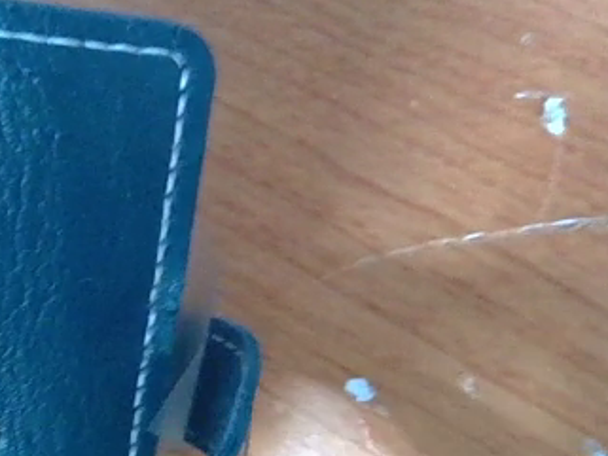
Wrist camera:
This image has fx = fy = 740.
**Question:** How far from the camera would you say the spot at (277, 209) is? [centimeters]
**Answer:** 13.4 centimeters.

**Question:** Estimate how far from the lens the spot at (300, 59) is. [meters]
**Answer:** It's 0.133 meters away.

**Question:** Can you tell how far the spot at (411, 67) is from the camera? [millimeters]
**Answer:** The depth is 128 millimeters.

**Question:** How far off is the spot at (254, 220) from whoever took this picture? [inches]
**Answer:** 5.3 inches.

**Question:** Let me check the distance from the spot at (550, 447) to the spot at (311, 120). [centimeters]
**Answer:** Around 6.8 centimeters.

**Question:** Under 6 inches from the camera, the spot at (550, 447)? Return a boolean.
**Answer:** True

